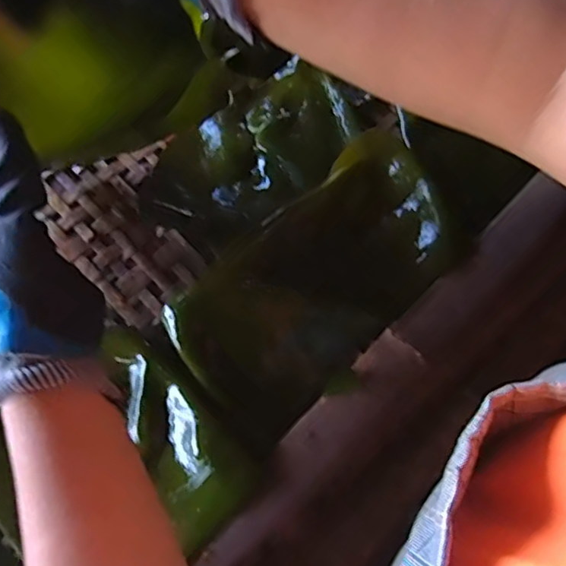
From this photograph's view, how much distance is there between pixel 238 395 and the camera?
0.423 meters

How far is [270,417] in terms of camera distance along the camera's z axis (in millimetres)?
422

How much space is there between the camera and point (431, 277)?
464 millimetres

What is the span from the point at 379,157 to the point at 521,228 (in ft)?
0.430

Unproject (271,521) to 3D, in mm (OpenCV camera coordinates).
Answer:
(-7, 163, 399)

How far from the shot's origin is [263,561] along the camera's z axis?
45.1 centimetres

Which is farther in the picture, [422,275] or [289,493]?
[422,275]

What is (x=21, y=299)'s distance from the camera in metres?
0.315

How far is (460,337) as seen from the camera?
463 millimetres

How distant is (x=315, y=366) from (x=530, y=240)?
0.200 metres

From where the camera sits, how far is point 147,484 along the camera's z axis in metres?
0.324

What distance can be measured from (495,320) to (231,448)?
0.771 ft

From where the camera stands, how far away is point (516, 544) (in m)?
0.241

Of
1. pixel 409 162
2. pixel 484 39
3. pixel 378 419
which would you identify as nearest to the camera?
pixel 484 39

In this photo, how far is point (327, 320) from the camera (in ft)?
1.458

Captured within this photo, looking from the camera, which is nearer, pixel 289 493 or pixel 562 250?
pixel 289 493

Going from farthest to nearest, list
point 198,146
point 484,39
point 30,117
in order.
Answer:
point 198,146 > point 30,117 > point 484,39

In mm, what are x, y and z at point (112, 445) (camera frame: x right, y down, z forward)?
(-91, 88, 320)

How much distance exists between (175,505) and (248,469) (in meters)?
0.055

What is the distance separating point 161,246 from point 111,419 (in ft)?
0.643

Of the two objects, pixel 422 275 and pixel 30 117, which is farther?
pixel 422 275

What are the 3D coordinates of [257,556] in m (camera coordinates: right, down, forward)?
(-0.019, 0.212, 0.454)

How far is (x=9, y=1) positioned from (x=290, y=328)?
0.865 feet
